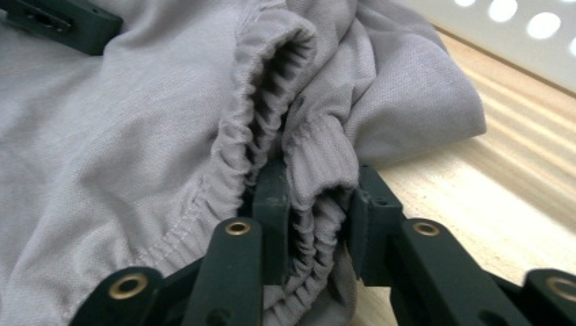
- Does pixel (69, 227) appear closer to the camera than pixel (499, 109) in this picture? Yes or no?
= yes
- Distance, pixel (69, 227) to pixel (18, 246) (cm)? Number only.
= 2.2
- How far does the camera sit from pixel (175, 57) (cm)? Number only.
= 12.5
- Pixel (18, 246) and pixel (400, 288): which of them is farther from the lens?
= pixel (18, 246)
